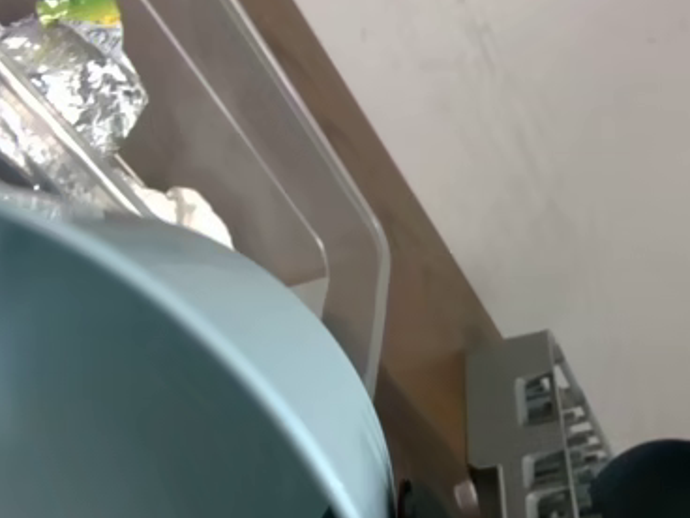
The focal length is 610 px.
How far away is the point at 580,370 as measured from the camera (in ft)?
3.064

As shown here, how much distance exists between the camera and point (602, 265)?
783mm

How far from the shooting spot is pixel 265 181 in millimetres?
313

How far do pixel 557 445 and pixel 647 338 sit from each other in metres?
0.394

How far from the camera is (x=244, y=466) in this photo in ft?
0.408

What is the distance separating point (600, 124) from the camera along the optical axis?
25.54 inches

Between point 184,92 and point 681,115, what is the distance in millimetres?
559

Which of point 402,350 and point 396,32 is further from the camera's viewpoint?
point 396,32

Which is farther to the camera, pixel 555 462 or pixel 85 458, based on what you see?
pixel 555 462

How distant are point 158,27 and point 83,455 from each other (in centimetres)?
19.9

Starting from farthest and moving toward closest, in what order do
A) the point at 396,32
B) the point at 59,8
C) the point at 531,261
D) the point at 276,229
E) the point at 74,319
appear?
the point at 531,261 > the point at 396,32 > the point at 276,229 > the point at 59,8 > the point at 74,319

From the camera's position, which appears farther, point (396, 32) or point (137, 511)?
point (396, 32)

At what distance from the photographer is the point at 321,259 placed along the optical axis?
1.093 ft

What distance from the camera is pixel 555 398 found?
60.8cm

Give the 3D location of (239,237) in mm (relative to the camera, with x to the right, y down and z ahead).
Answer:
(-56, -11, 335)

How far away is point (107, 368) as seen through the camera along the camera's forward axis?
0.130 meters

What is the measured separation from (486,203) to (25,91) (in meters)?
0.576

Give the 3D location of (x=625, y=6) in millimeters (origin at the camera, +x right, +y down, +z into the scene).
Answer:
(266, -238, 566)

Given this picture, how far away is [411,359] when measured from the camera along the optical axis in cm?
56.4

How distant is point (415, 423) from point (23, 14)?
1.298 feet

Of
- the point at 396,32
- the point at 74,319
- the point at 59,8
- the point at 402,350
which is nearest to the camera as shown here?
the point at 74,319

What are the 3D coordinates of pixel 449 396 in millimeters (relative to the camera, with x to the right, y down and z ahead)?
(109, 144, 622)

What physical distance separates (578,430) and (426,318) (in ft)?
1.061
